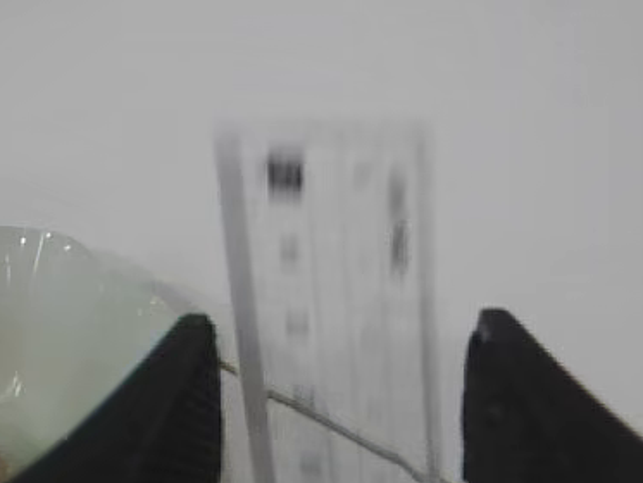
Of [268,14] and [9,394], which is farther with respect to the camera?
[268,14]

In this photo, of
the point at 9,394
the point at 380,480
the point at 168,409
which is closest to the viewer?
the point at 168,409

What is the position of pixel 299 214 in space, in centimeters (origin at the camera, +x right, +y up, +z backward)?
(-1.1, 1.3, -41.3)

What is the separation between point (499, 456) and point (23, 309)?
0.273m

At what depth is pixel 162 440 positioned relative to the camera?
3.51 inches

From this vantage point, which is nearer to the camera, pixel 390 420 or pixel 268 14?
pixel 390 420

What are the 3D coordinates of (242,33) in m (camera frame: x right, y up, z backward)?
(-0.052, 0.134, -0.540)

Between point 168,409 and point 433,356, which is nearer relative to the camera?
point 168,409

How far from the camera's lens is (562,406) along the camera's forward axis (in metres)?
0.091

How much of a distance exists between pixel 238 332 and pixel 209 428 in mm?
256

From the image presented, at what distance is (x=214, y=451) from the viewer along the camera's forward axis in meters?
0.115

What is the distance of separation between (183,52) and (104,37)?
6.3 cm

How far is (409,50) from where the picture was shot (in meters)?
0.505

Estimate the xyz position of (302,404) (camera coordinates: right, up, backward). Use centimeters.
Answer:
(-0.7, -6.3, -33.7)

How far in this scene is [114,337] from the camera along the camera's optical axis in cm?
31.6

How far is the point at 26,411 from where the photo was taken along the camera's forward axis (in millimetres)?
338

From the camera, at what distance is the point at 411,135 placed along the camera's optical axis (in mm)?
447

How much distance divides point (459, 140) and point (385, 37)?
4.44 inches

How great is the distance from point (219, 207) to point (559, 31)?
0.784 feet

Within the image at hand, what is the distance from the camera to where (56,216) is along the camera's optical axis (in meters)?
0.431

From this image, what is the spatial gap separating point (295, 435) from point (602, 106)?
0.813 feet

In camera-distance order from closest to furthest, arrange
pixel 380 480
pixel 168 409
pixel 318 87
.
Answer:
pixel 168 409, pixel 380 480, pixel 318 87

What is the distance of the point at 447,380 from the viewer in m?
0.338
